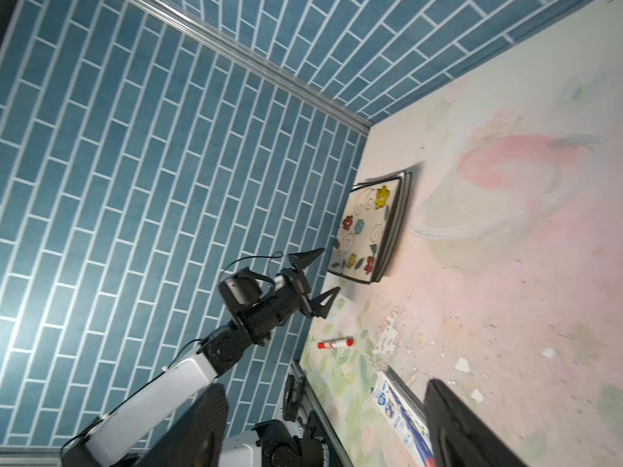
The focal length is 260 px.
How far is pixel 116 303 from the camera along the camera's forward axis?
664mm

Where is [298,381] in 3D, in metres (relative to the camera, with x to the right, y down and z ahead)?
(-0.035, 0.385, 0.716)

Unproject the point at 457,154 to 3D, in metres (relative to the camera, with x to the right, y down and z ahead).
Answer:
(0.255, -0.128, 0.455)

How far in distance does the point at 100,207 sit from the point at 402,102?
784mm

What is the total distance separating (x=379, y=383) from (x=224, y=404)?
41.5 centimetres

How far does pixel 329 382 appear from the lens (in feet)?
1.98

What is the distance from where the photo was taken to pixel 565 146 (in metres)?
0.30

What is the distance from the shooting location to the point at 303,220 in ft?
2.66

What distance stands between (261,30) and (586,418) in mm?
810

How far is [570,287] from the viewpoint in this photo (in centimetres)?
25.8

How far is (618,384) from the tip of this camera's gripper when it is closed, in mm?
291

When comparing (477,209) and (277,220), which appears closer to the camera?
(477,209)

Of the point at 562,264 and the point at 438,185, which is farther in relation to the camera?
the point at 438,185

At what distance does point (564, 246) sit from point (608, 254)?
1.42 inches

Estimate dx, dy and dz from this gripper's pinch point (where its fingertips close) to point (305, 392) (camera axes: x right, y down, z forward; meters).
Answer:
(-0.019, 0.344, 0.595)

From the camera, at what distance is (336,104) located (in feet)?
2.63

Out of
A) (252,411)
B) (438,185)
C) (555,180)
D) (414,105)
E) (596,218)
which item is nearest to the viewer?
(596,218)

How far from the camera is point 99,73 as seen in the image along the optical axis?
0.64 meters

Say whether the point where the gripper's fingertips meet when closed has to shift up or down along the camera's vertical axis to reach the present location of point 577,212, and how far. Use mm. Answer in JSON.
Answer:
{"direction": "up", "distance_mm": 76}

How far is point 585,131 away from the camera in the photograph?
0.953 ft

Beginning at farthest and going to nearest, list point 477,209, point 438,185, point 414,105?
point 414,105, point 438,185, point 477,209

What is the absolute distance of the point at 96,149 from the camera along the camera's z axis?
63.8cm

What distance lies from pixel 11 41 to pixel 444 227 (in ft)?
3.05

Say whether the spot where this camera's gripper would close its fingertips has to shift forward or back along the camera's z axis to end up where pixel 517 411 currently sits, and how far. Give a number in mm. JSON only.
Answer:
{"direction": "forward", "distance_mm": 173}

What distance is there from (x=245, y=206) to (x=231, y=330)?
376 mm

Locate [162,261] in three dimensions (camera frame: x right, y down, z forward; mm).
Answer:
(-383, 71, 692)

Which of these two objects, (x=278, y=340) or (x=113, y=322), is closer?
(x=113, y=322)
